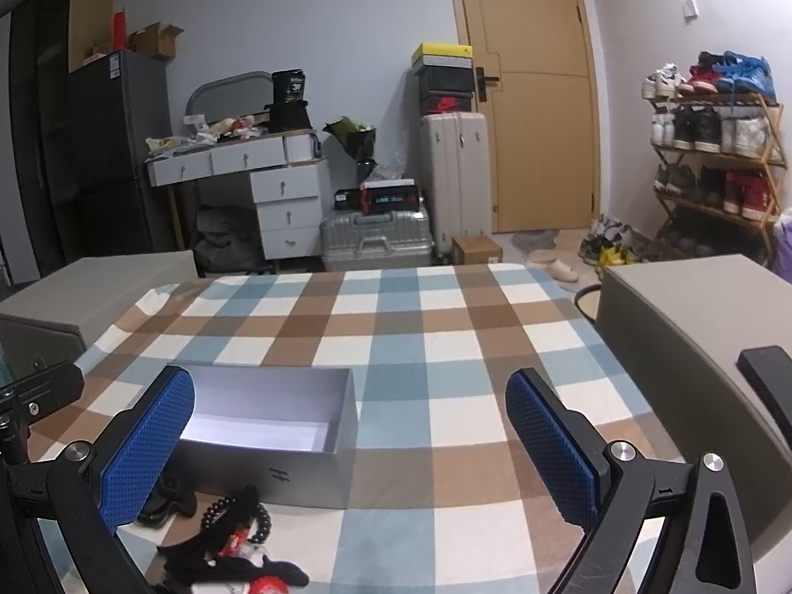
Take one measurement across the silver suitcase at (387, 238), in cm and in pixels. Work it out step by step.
Actual size ≈ 46.7 cm
Edge pixels: (322, 242), (431, 237)
Apparent size = √((431 - 322)² + (242 - 237)²) = 109 px
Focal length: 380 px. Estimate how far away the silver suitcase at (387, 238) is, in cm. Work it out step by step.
Depth = focal length · actual size / apparent size = 380 · 46.7 / 109 = 162.8 cm
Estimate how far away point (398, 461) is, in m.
0.27
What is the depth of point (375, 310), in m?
0.53
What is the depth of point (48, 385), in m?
0.11
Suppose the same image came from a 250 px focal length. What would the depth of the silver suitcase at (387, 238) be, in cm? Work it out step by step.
Depth = focal length · actual size / apparent size = 250 · 46.7 / 109 = 107.1 cm
